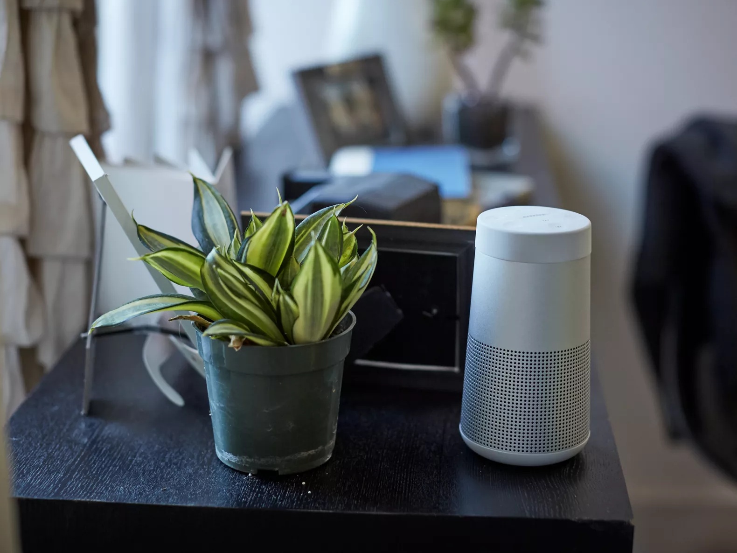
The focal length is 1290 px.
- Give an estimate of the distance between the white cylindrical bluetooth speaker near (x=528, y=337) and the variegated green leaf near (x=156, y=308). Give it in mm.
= 260
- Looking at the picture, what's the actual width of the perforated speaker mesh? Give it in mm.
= 91
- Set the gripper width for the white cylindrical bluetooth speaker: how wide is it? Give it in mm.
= 86
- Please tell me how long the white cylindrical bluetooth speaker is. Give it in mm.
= 185
